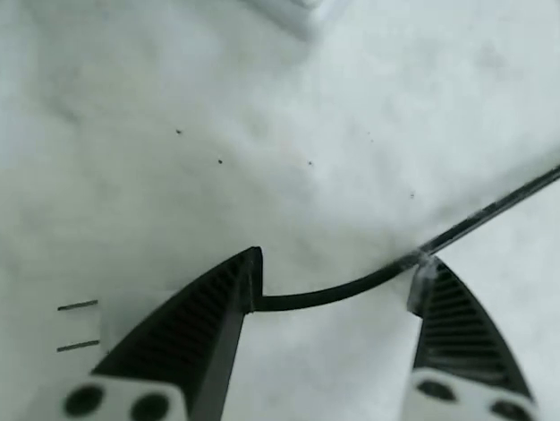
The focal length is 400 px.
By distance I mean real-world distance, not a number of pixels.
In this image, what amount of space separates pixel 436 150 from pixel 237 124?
0.058 meters

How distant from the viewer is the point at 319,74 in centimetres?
11.5

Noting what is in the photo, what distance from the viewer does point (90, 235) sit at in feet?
0.449

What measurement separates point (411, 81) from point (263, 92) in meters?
0.042

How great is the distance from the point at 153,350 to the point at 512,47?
0.384ft

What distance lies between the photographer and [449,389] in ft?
0.246

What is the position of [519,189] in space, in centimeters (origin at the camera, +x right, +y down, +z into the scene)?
(6.8, -0.6, 11.4)

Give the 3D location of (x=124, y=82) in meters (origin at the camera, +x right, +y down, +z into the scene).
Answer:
(-0.047, -0.039, 0.124)

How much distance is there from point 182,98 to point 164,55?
13mm

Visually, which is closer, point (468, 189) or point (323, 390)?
point (468, 189)

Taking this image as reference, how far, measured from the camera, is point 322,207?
0.123m

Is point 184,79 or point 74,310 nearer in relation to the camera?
point 184,79

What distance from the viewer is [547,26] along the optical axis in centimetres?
10.4

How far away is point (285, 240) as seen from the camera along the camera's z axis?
127 mm

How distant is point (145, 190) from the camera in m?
0.130

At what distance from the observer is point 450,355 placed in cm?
8.5

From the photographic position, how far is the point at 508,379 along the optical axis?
8.0 cm

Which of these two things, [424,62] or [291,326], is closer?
[424,62]

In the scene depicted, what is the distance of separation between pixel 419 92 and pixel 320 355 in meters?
0.088

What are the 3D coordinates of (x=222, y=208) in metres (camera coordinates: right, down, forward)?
(-0.018, -0.001, 0.128)

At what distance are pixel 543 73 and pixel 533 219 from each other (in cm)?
4.0
